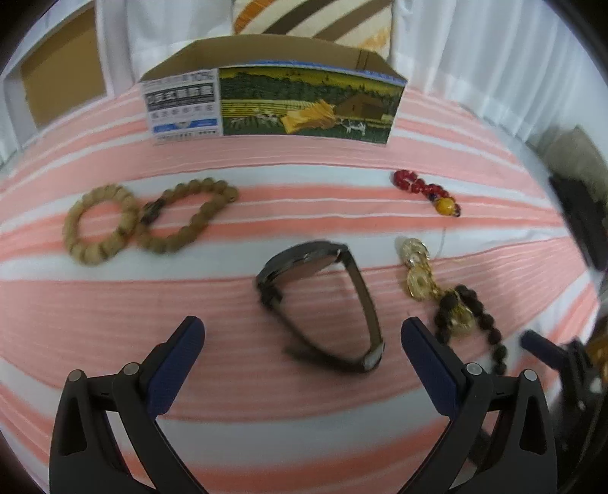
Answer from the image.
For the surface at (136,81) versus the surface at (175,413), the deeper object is the surface at (136,81).
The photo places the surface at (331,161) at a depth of 21 centimeters.
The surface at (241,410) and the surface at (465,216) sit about 25 centimeters from each other.
